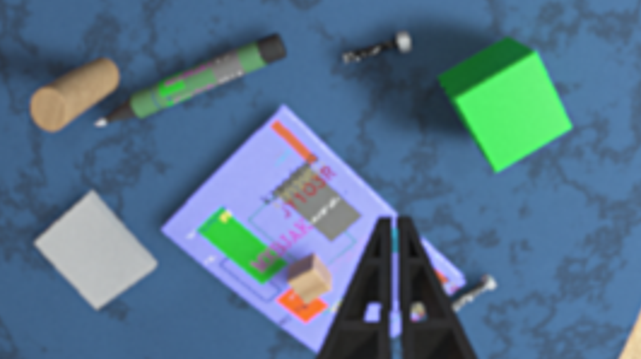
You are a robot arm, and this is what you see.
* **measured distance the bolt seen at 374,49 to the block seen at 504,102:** 9.2 cm
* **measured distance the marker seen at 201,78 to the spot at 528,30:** 22.5 cm
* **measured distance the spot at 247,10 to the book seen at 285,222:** 15.4 cm
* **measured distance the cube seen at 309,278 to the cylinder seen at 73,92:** 20.6 cm
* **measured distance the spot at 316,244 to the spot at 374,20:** 16.9 cm
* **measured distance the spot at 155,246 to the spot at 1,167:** 14.8 cm
